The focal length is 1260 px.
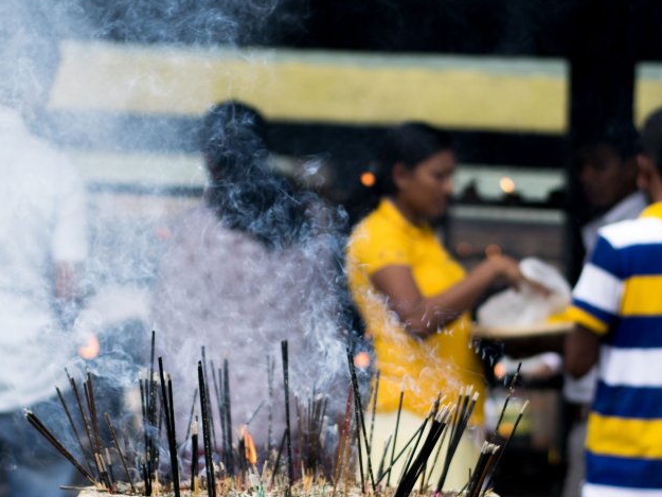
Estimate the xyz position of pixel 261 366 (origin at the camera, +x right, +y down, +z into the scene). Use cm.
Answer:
(-20, 34, 369)

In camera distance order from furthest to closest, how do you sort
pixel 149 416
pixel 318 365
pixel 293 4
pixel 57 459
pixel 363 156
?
1. pixel 363 156
2. pixel 293 4
3. pixel 57 459
4. pixel 318 365
5. pixel 149 416

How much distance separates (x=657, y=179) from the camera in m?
3.58

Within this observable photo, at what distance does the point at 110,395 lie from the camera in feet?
12.2

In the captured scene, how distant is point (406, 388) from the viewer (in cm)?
362

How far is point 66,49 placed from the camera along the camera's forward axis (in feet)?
19.5

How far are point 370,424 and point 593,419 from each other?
2.05 feet

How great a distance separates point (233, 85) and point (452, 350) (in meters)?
2.81

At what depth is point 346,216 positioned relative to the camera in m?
5.53

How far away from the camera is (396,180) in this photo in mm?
4014

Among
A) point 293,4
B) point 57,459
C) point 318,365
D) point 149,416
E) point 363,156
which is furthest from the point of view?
point 363,156

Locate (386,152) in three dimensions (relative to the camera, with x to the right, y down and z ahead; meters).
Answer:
(0.18, -0.31, 4.11)

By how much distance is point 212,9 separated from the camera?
446 centimetres

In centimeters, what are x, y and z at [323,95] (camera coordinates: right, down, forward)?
(-5, -110, 910)

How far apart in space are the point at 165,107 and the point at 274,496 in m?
3.10

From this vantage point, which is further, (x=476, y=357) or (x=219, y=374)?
(x=476, y=357)

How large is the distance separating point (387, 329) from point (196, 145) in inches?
34.0

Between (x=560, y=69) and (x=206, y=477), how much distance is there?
617cm

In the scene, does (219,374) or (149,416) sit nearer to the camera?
(149,416)

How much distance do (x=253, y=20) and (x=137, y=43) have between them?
0.50 metres

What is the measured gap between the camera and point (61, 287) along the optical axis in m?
3.72

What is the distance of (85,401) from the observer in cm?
420
